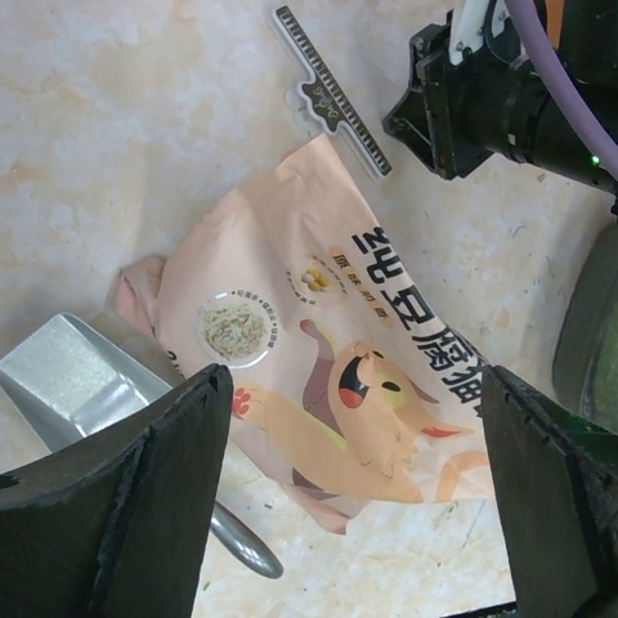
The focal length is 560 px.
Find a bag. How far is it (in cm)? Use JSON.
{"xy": [283, 296], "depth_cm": 33.5}
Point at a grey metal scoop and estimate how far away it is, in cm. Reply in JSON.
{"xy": [75, 383], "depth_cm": 35.1}
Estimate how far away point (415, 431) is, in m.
0.354
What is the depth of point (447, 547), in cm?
50.6
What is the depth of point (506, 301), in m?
0.525
